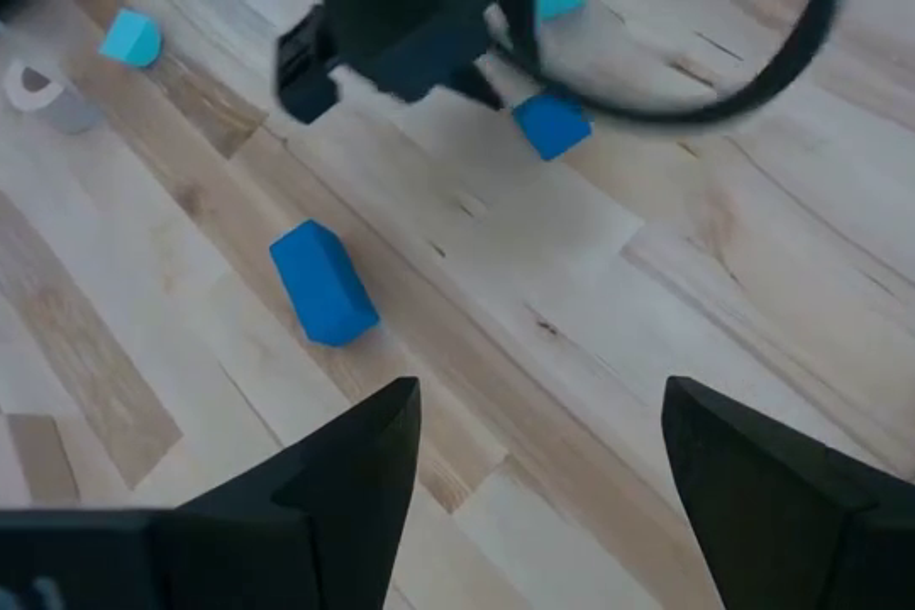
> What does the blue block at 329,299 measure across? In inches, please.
approx. 1.4 inches
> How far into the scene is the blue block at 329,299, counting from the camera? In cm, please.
approx. 28.3 centimetres
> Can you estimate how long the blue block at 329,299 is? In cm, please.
approx. 6.7 centimetres
